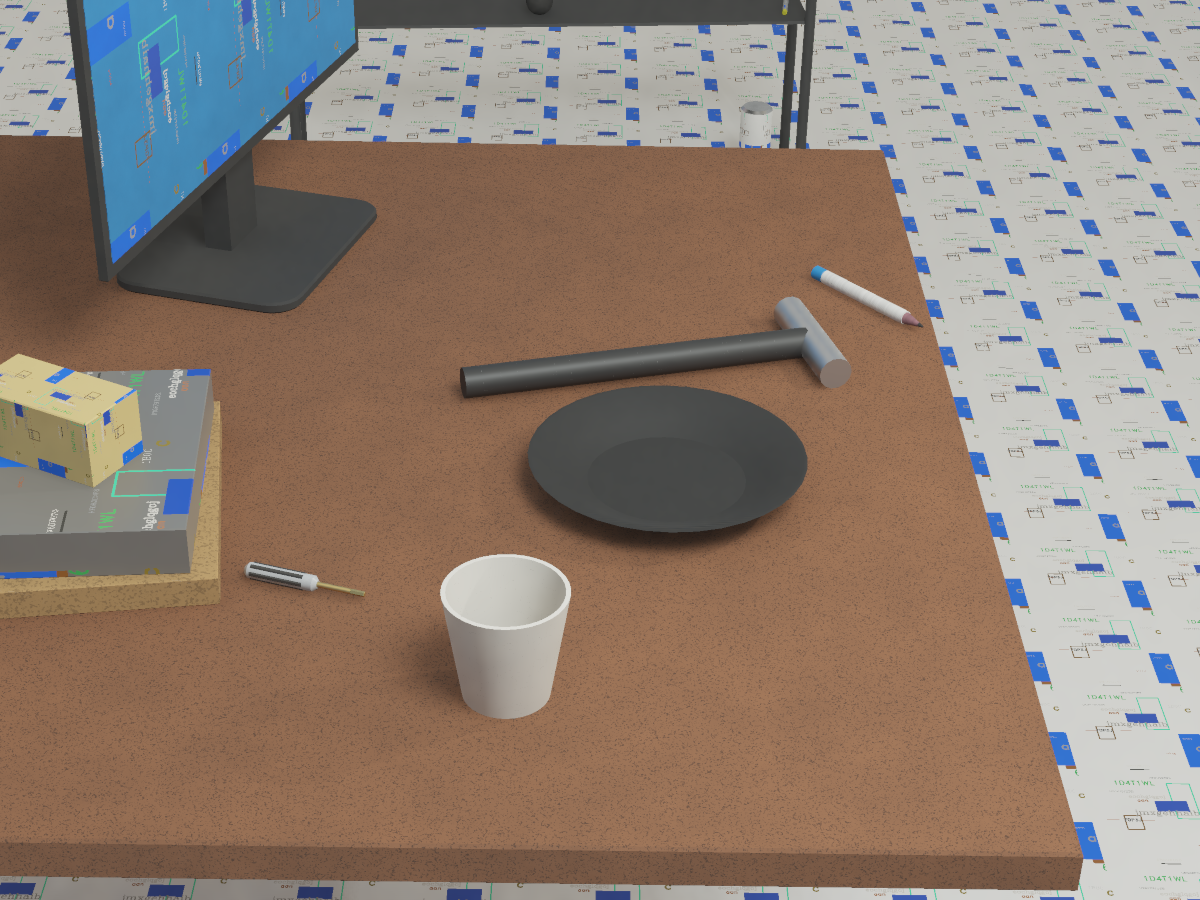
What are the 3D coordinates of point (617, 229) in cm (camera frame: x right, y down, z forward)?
(1.6, -20.1, 194.0)

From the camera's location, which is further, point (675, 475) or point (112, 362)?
point (112, 362)

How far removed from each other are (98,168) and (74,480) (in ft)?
0.877

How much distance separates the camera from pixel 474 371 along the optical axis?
1.659 metres

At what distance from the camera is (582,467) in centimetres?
157.7

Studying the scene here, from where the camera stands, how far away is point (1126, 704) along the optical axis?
2.433 m

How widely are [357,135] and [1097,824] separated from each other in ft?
6.718

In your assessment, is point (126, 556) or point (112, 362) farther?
point (112, 362)

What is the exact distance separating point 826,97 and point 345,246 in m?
2.253

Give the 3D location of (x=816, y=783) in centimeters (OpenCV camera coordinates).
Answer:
(13.1, 20.2, 128.5)

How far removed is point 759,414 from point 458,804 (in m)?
0.472

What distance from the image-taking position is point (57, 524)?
1405mm

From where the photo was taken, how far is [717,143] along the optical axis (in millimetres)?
3789

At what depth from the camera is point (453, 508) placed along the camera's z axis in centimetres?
153.7

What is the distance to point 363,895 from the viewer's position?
7.034 ft

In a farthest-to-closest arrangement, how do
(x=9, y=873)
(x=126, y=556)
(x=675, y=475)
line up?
(x=675, y=475) > (x=126, y=556) > (x=9, y=873)

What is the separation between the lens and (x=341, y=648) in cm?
139.1
